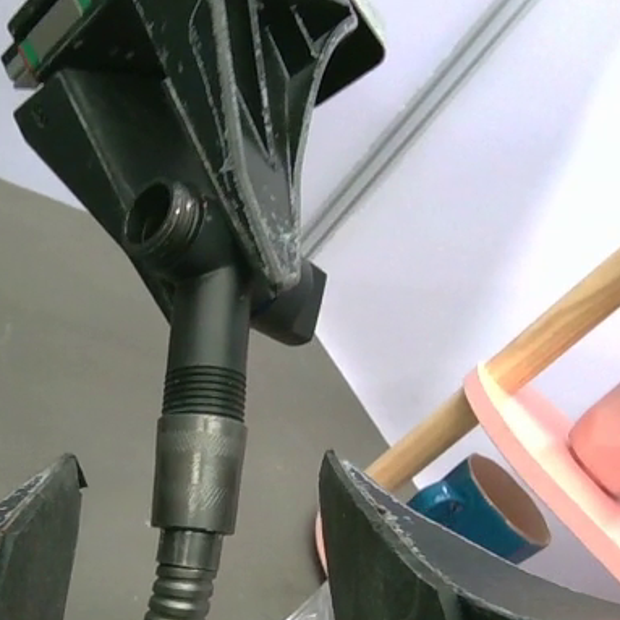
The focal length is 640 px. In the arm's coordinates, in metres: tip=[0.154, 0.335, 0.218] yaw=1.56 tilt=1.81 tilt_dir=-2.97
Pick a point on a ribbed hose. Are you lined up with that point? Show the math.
Ribbed hose: pixel (180, 601)
Spot straight below the gripper: (202, 473)
Offset right in the picture: about 0.005 m (measured parallel to the ground, though from here the point appears left of the landing spot)
Offset up in the picture: about -0.026 m
Picture right, in the arm's axes = (cos(yaw), sin(yaw)) = (cos(1.56), sin(1.56)) = (0.011, 1.000)
Picture up, in the arm's axes = (-sin(yaw), cos(yaw)) = (-1.000, 0.011)
Move = offset right * picture right + offset up * picture up = 0.005 * (0.011, 1.000) + (-0.026) * (-1.000, 0.011) = (0.026, 0.005) m
New position = tip + move = (0.154, 0.335) + (0.026, 0.005) = (0.180, 0.340) m
Distance to move = sqrt(0.026^2 + 0.005^2) = 0.026 m
Lined up (within 0.02 m)? 0.026 >= 0.02, so no
